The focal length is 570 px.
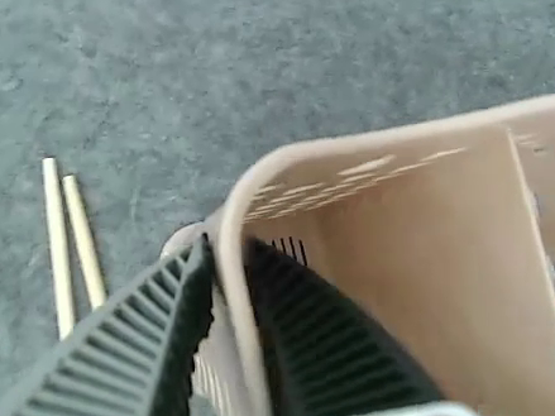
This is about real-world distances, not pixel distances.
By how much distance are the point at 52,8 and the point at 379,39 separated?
0.151 metres

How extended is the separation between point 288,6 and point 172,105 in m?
0.074

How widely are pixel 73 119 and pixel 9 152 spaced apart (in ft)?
0.094

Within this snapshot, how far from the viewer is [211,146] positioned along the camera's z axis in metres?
0.254

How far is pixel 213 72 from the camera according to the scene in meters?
0.257

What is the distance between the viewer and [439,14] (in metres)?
0.286

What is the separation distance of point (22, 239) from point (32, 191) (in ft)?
0.064

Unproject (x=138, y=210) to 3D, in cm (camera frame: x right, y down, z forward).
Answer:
(-5.9, 0.1, 24.3)

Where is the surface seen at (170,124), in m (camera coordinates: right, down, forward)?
(-0.047, -0.037, 0.250)

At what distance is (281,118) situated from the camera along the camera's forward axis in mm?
264

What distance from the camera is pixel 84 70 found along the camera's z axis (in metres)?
0.243

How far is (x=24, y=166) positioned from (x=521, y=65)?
243 millimetres

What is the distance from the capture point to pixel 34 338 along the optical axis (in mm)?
231

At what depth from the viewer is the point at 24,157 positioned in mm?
233

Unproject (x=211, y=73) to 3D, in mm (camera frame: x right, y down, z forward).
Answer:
(-30, -61, 257)

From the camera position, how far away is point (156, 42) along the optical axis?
25.2cm

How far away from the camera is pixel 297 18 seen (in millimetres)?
270

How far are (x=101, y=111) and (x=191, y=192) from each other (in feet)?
0.168
